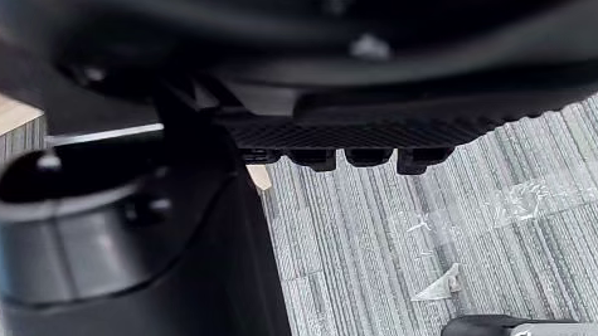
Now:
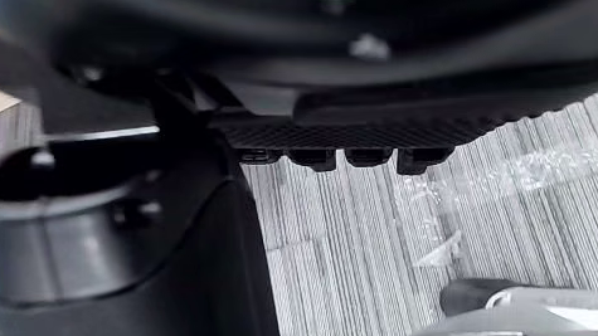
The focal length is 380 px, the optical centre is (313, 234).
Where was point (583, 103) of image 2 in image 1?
[571, 133]
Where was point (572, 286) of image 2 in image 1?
[572, 318]
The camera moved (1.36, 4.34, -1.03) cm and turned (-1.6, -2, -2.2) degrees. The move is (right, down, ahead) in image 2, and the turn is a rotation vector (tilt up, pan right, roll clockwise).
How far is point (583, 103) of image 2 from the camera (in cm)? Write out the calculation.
Match in image 1: (571, 133)
Lens distortion: small
Corrected for the turn = (571, 133) rotated by (1.6, 2, 2.2) degrees = (597, 129)
Shift in y = 129 - 103 = 26 px
Pixels from centre = 129 - 234 = -105 px
Depth = (focal length * move down - pixels from centre * move ahead) / shift = (380 * 4.34 - (-105) * (-1.03)) / 26 = (1649.2 - 108.15) / 26 = 1541.05 / 26 = 59.3 cm
